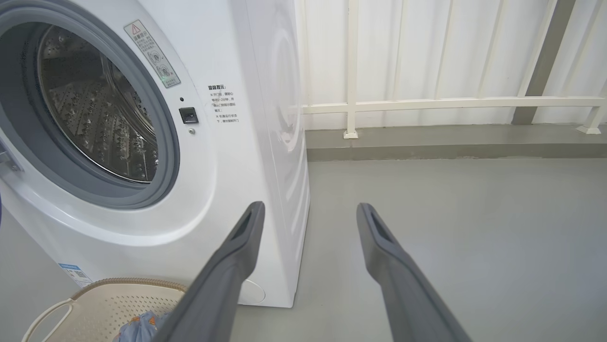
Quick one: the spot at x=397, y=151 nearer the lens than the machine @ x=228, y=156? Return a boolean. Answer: False
